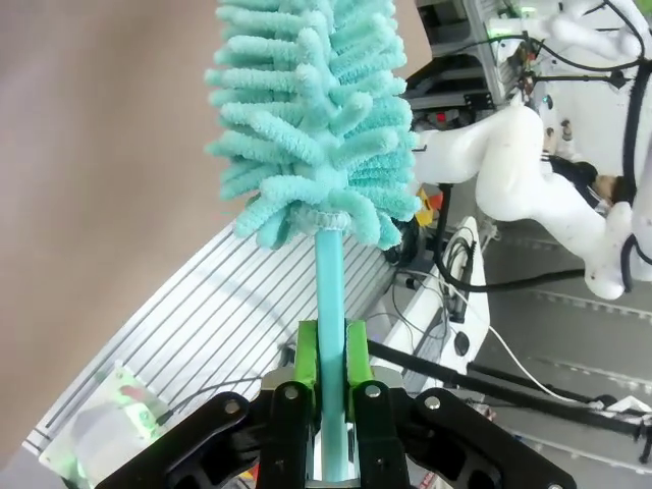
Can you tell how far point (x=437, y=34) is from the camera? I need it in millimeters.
1911
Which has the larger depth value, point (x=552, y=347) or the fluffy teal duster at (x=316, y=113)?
point (x=552, y=347)
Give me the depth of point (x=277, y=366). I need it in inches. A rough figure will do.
30
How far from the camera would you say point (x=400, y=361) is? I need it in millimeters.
535
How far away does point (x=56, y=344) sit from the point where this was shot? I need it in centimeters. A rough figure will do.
32
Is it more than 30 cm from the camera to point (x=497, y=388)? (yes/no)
Yes
